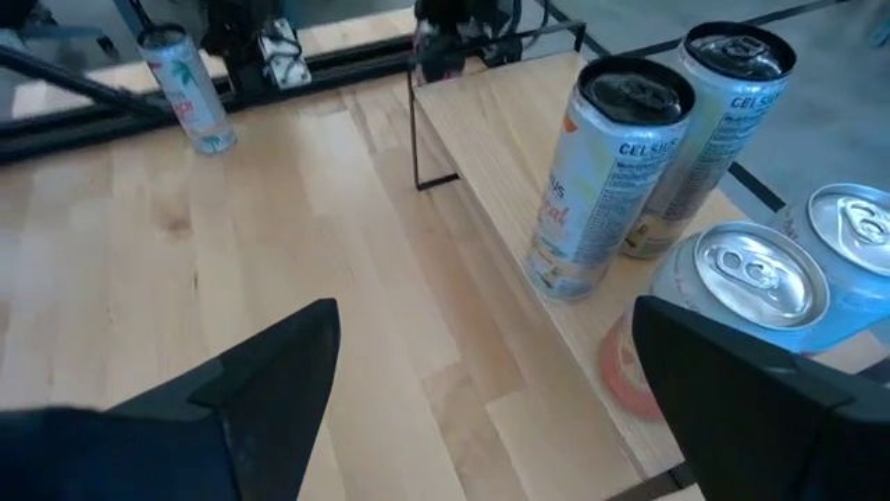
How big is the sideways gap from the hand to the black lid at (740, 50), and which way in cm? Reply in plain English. It's 14.3 cm right.
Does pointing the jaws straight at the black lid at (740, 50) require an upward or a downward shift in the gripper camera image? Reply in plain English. Move up in the image.
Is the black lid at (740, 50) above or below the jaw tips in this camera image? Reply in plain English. In the camera image, the black lid at (740, 50) is above the jaw tips.
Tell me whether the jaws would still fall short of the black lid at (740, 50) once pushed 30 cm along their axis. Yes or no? No.
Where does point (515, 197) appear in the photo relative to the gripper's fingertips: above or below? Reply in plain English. In the photo, point (515, 197) is above the gripper's fingertips.
